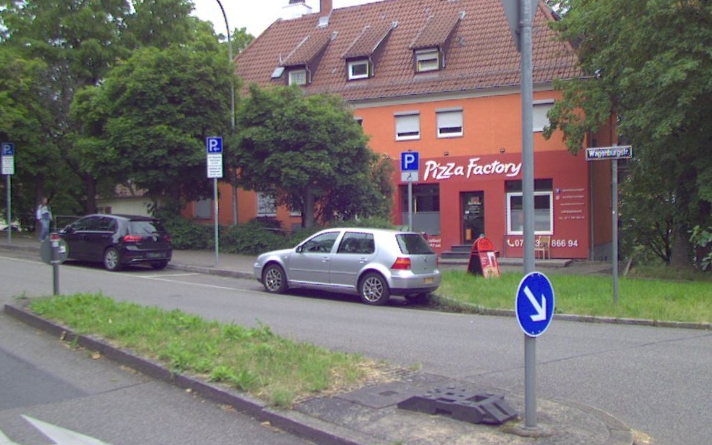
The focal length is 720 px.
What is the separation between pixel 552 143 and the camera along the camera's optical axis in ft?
86.2

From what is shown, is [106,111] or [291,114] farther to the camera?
[106,111]

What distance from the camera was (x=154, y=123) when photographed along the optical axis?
2300cm

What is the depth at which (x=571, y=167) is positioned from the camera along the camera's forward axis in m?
25.9

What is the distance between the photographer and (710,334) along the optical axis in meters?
10.3

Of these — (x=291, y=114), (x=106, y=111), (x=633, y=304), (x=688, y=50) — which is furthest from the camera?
(x=106, y=111)

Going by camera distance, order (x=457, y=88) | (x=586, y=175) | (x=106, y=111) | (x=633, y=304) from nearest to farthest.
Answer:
(x=633, y=304) → (x=106, y=111) → (x=586, y=175) → (x=457, y=88)

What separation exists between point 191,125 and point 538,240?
1294cm

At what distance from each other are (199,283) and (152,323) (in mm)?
7786

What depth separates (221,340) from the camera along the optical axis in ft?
24.7

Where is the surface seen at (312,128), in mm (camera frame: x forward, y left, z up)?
(21828, 1323, 2744)

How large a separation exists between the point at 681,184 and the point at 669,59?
238 inches

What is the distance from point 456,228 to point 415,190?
3832mm

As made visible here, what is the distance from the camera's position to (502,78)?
26.9 meters

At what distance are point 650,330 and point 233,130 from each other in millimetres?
16968

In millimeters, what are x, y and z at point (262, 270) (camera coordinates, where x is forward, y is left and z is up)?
(15406, 1995, -1003)

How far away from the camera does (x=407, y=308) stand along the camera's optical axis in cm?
1265

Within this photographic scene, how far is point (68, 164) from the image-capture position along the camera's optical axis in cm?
3030

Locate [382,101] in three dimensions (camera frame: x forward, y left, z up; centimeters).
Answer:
(2916, -108, 468)

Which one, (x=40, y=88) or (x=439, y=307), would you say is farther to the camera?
(x=40, y=88)

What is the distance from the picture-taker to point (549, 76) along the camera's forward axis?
85.3ft

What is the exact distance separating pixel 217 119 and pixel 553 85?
39.5 ft

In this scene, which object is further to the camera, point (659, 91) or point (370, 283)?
point (659, 91)
